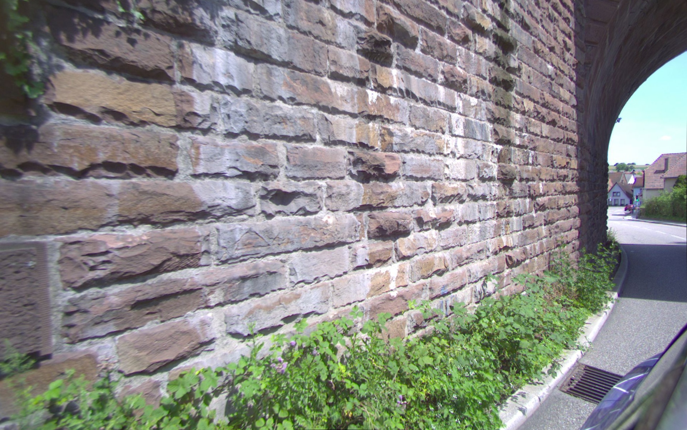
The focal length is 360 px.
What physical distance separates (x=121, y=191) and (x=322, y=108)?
3.84 feet

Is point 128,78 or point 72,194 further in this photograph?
point 128,78

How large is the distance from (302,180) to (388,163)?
2.63 feet

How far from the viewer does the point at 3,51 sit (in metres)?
1.16

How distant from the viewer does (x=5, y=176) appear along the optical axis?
3.98 ft

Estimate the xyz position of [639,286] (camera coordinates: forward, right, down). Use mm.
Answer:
(7016, 5929, 1434)

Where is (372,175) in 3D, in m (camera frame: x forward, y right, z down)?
(2.51, 0.24, -0.24)

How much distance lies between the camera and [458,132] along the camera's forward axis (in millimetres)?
3353

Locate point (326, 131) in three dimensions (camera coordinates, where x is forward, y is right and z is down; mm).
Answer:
(2222, -75, -479)

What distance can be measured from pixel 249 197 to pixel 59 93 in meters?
0.81

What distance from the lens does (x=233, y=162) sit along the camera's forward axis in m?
1.70

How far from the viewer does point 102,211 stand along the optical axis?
1396 mm

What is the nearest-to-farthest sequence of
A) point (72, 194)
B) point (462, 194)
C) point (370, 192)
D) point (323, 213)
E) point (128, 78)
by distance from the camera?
point (72, 194) → point (128, 78) → point (323, 213) → point (370, 192) → point (462, 194)

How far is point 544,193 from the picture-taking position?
503cm

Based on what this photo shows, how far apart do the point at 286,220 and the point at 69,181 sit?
954mm

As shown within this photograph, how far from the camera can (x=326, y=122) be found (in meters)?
2.21

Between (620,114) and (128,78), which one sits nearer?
(128,78)

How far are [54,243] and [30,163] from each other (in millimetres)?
282

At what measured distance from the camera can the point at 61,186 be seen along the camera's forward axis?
51.4 inches

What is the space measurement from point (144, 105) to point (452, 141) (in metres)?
2.59

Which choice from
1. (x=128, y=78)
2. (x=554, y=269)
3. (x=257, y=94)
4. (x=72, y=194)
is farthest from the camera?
(x=554, y=269)

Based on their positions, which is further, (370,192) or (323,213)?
(370,192)

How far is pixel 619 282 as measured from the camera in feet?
23.0
